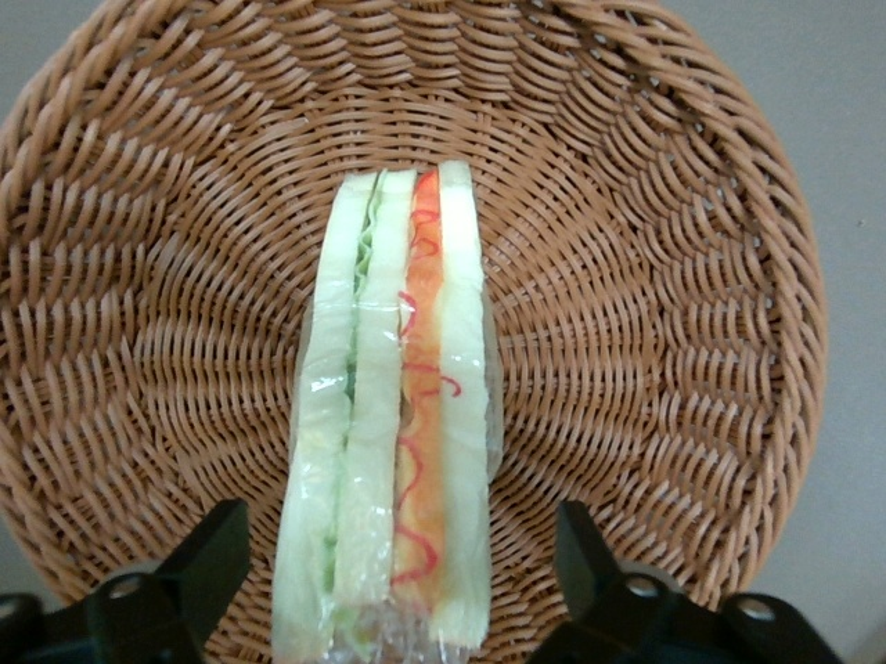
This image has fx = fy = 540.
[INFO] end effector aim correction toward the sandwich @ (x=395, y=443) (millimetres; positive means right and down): (-1, -32)
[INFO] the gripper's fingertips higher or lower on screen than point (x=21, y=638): higher
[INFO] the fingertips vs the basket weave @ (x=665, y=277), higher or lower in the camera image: lower
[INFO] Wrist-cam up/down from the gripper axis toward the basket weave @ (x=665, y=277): up
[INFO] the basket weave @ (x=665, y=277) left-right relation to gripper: right
